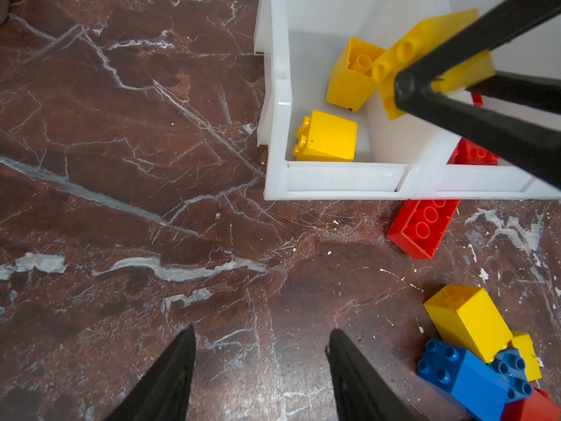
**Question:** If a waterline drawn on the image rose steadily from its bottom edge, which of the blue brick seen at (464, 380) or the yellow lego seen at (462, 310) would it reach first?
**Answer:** the blue brick

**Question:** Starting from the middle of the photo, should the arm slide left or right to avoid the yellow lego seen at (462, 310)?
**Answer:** left

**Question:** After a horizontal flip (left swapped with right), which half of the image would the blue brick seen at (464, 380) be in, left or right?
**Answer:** left

